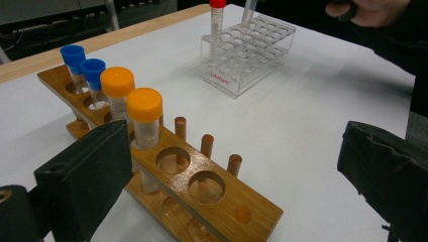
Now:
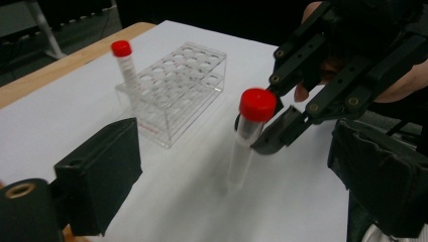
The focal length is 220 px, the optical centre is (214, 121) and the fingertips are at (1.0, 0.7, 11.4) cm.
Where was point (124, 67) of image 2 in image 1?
[213, 20]
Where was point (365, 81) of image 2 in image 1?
out of view
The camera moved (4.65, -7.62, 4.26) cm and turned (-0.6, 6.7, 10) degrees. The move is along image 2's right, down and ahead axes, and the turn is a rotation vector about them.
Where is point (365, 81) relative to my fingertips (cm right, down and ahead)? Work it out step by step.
Match in image 1: out of view, so can't triangulate
Estimated depth: about 13.2 cm
Right of the camera = (x - centre x) * depth / focal length = (365 - 214) * 13.2 / 220 = 9.1 cm
Down from the camera = (y - centre y) * depth / focal length = (81 - 121) * 13.2 / 220 = -2.4 cm
From the fingertips = (right, down, depth) - fingertips = (9.1, -2.4, 13.2) - (1.0, 0.7, 11.4) = (8.1, -3.1, 1.8) cm
Between the fingers? no
